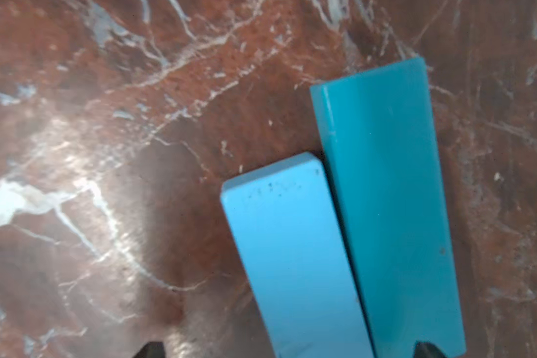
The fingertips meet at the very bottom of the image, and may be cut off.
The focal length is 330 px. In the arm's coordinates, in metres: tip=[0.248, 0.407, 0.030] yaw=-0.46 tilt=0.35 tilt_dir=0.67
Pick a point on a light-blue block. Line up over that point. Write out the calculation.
Light-blue block: at (275, 200)
Where the gripper would land: (287, 346)
Gap right in the image: about -0.004 m
Gap up in the image: about 0.042 m
Image right, in the arm's axes = (cos(yaw), sin(yaw)) = (cos(-0.46), sin(-0.46)) = (0.896, -0.444)
Image up, in the arm's axes = (-sin(yaw), cos(yaw)) = (0.444, 0.896)
Move = gap right * image right + gap up * image up = -0.004 * (0.896, -0.444) + 0.042 * (0.444, 0.896) = (0.015, 0.039) m
New position = tip + move = (0.248, 0.407) + (0.015, 0.039) = (0.263, 0.446) m
Distance to move = sqrt(0.015^2 + 0.039^2) = 0.042 m
Already lined up (within 0.02 m)? 0.042 >= 0.02, so no
